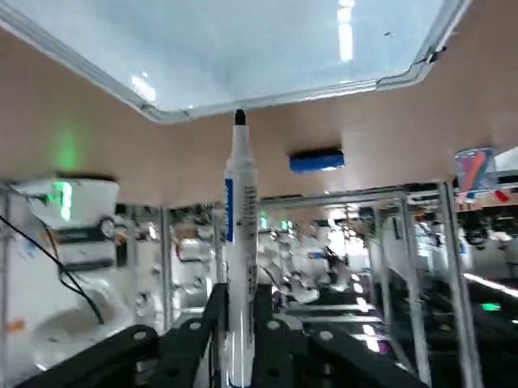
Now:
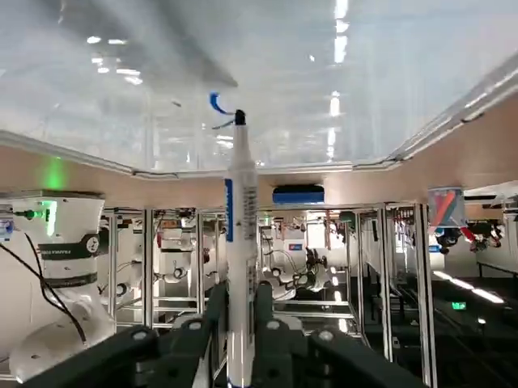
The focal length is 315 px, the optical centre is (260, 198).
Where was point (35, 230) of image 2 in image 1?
[50, 216]
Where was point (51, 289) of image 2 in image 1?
[68, 274]
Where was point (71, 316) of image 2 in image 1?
[89, 300]
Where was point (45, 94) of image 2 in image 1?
out of view
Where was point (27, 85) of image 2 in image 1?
out of view
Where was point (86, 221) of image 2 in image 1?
[100, 205]
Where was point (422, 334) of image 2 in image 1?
[459, 321]
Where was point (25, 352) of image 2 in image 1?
[43, 336]
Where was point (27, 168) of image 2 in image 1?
[34, 117]
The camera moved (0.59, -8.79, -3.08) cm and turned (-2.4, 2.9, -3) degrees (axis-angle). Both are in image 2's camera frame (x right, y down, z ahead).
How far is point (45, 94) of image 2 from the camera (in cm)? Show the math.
In image 1: out of view, so can't triangulate
Estimated depth ≈ 14.9 cm
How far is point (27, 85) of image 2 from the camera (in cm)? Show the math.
In image 1: out of view, so can't triangulate
Estimated depth ≈ 13.8 cm
